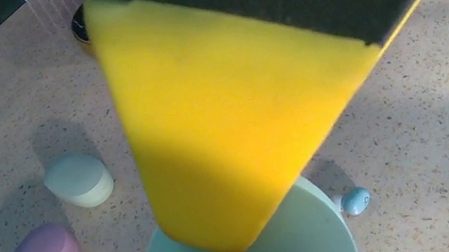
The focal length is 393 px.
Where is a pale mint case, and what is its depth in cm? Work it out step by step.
Position in the image: (79, 181)
Endpoints: (49, 167), (112, 191)
Apparent size = √((112 - 49)² + (191 - 167)²) = 67 px
Actual size ≈ 5.8 cm
Distance from the camera = focal length · actual size / apparent size = 393 · 5.8 / 67 = 34.0 cm
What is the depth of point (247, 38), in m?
0.042
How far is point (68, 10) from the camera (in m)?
0.535
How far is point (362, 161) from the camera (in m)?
0.301
